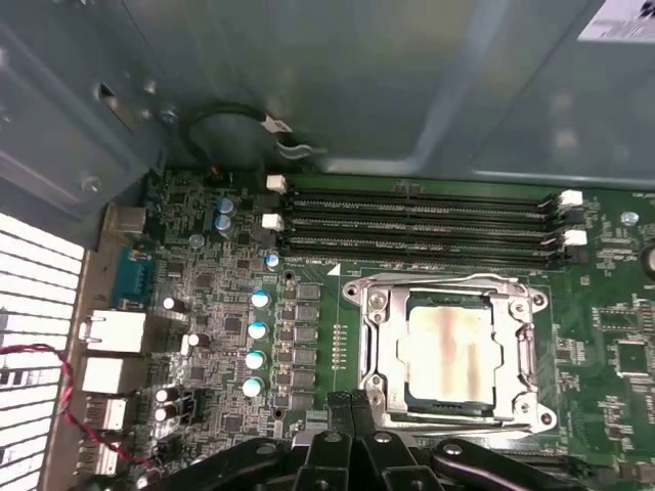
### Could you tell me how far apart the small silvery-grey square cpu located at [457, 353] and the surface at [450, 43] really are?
Approximately 13.1 cm.

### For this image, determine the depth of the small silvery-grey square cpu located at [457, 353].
Roughly 18.9 cm.

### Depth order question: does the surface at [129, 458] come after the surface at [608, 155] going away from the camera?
nope

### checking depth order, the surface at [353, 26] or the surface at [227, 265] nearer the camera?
Going with the surface at [353, 26].

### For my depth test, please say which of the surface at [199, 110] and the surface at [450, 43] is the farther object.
The surface at [199, 110], I'd say.

